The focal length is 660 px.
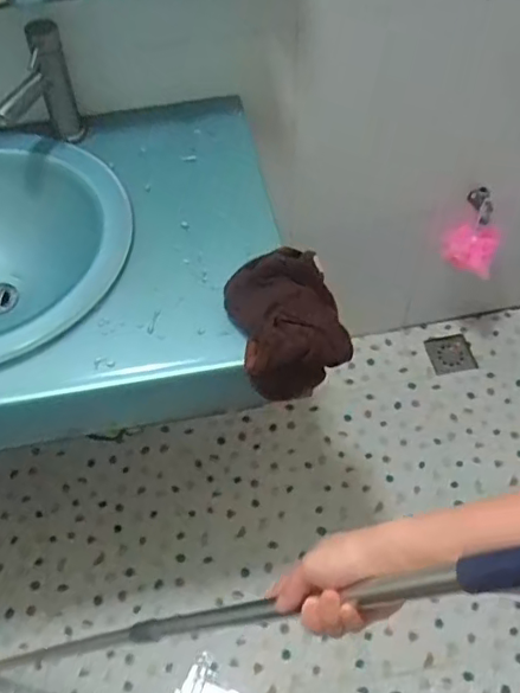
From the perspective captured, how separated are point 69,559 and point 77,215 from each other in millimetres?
779

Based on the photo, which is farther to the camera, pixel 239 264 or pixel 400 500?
pixel 400 500

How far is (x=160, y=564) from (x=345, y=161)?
0.916 metres

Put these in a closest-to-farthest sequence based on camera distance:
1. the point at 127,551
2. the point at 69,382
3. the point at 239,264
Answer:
the point at 69,382
the point at 239,264
the point at 127,551

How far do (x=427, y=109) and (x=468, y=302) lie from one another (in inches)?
22.79

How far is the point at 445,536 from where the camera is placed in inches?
19.70

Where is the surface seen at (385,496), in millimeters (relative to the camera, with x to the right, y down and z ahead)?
(272, 326, 1479)

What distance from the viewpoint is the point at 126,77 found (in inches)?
43.27

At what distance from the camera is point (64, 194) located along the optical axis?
36.52 inches

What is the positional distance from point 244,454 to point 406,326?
0.558m

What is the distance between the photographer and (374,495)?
1.479 meters

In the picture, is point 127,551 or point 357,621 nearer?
point 357,621

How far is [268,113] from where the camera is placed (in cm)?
124.4

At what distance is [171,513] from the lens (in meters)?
1.412

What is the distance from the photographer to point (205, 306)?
813mm

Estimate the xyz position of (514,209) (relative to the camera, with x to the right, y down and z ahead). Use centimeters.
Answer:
(56.4, -30.7, 147.9)

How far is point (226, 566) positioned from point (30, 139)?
90.7 centimetres

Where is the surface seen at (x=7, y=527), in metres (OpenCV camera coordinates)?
(-0.539, 0.385, 1.412)

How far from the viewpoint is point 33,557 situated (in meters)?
1.371

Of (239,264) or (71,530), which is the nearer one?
(239,264)

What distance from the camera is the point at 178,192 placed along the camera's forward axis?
0.910m

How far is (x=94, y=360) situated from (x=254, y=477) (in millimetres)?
773

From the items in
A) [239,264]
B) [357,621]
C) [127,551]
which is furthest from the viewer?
[127,551]
